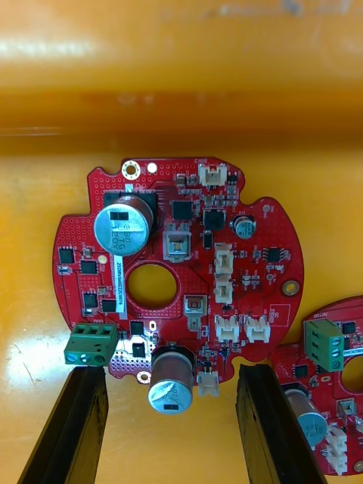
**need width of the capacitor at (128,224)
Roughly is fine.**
In reality, the capacitor at (128,224) is 2 centimeters wide.

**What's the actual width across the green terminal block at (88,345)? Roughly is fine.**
The width across the green terminal block at (88,345) works out to 2 centimeters.

